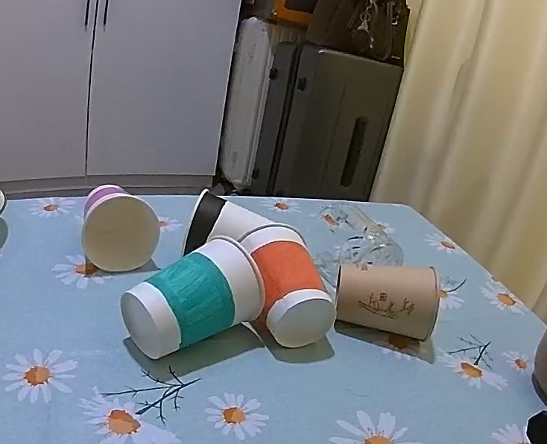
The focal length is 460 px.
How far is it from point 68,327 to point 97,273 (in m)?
0.087

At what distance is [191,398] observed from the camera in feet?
0.972

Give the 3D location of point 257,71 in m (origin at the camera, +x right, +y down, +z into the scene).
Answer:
(-0.051, -0.530, 1.549)

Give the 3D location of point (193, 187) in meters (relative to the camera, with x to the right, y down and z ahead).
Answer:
(-0.314, -0.143, 1.815)

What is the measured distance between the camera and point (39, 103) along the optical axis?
57.23 inches

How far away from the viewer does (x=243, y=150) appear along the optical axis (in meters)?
1.673

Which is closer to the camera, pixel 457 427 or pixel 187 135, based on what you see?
pixel 457 427

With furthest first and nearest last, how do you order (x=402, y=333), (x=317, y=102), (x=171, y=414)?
(x=317, y=102) > (x=402, y=333) > (x=171, y=414)

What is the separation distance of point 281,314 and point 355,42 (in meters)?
1.148

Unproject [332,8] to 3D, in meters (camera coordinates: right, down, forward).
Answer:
(0.179, -0.655, 1.284)

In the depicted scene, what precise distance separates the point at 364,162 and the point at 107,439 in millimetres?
1271

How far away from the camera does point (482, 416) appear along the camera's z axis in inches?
12.95

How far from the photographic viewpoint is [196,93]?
166.4 cm

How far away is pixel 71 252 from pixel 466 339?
41.6 centimetres

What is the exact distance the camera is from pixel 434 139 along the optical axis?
1.301 metres

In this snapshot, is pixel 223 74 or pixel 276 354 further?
pixel 223 74

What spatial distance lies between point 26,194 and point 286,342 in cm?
151.8

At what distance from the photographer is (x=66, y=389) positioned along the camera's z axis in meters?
0.278

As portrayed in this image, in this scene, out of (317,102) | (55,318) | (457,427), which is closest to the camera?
(457,427)

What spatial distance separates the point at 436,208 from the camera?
1.296m

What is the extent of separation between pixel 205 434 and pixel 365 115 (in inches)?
47.93

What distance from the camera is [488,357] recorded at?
1.345 ft
